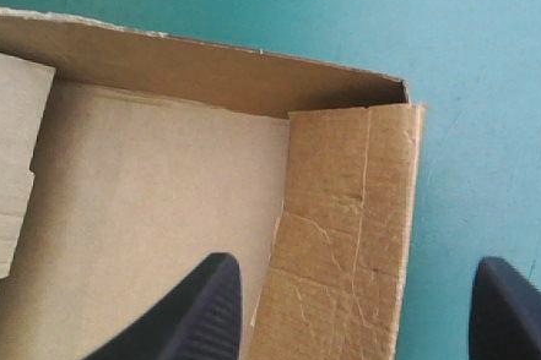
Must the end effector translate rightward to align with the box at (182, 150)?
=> no
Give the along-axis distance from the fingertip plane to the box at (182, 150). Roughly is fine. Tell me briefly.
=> About 23 centimeters along the axis.
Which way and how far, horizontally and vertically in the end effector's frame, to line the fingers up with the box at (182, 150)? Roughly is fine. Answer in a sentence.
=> Go 10 centimeters to the left and 6 centimeters down.
